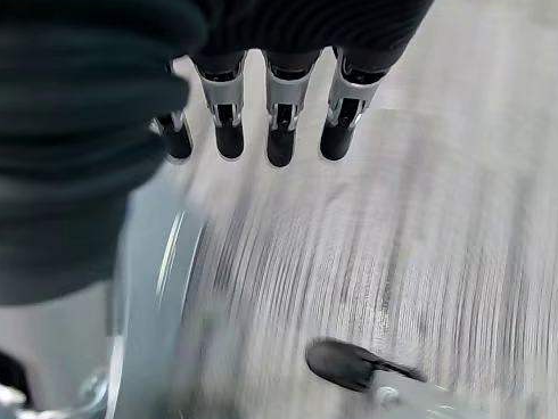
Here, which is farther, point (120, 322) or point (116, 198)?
point (120, 322)

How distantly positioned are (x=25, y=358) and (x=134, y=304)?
0.379 metres

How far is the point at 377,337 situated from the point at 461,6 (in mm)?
653

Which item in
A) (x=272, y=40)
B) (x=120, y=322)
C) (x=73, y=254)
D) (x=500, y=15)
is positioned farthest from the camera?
(x=500, y=15)

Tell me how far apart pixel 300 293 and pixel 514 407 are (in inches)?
13.96

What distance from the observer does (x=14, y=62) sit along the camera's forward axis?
1.83 inches

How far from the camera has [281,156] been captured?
7.70 inches

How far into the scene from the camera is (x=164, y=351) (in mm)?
526

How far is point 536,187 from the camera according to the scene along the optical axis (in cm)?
64.6

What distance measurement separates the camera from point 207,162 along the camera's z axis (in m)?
0.679

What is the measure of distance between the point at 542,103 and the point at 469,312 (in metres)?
0.403

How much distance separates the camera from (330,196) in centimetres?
64.8

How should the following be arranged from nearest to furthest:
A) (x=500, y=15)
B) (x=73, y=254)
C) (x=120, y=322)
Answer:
(x=73, y=254) < (x=120, y=322) < (x=500, y=15)

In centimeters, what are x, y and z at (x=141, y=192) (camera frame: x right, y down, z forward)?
(-18.3, -2.2, 47.4)

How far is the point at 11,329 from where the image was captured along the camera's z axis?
0.240ft

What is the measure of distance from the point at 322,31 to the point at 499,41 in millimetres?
812

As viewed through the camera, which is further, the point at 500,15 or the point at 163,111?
the point at 500,15

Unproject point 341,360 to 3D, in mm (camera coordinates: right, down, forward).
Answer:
(94, 230, 538)

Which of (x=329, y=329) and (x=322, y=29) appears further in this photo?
(x=329, y=329)

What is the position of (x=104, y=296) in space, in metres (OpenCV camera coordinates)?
(-0.042, 0.021, 0.082)

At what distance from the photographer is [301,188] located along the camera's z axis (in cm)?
65.5

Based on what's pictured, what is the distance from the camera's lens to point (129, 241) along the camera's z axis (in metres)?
0.426

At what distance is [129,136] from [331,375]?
1.803 ft
